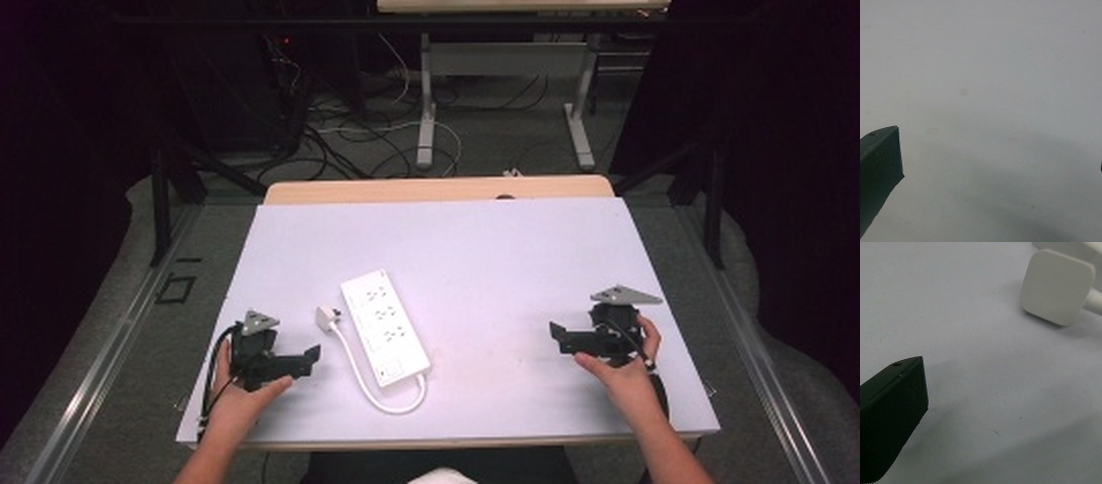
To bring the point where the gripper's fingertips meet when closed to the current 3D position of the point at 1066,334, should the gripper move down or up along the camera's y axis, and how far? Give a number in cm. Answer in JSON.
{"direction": "up", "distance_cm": 2.6}

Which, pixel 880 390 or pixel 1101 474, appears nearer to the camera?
pixel 880 390

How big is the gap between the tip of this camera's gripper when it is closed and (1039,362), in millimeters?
20

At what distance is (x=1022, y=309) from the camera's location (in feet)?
0.483

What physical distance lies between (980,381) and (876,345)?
2.57 inches

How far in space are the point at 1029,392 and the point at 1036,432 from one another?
0.070 feet

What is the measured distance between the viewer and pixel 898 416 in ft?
0.249

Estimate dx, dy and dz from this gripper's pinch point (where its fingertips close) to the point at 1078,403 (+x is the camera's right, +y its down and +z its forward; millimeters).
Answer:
(27, 15, 3)

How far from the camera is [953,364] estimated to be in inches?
5.09

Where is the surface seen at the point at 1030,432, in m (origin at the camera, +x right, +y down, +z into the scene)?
(0.025, 0.035, 0.109)

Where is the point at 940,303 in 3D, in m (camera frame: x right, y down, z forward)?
(-0.027, -0.040, 0.152)

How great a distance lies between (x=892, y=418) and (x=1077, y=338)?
11.4 centimetres

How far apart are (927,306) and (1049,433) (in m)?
0.110

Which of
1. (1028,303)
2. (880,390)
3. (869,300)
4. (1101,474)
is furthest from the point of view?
(869,300)

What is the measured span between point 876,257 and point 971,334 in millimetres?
100

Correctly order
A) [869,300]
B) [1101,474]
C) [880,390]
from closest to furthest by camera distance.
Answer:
[880,390] < [1101,474] < [869,300]

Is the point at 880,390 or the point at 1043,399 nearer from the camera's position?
the point at 880,390

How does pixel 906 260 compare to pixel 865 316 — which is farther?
pixel 906 260

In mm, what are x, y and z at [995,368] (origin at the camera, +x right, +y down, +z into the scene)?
(9, 3, 127)

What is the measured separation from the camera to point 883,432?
0.069m

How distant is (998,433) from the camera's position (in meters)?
0.109

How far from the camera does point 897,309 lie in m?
0.150

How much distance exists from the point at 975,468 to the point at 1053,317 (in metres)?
0.092

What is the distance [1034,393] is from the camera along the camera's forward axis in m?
0.118

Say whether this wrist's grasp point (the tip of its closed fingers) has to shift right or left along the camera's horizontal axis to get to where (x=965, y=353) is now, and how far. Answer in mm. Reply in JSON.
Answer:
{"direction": "left", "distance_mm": 35}

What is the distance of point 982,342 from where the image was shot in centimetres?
13.6

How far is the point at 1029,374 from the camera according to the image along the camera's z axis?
4.88 inches
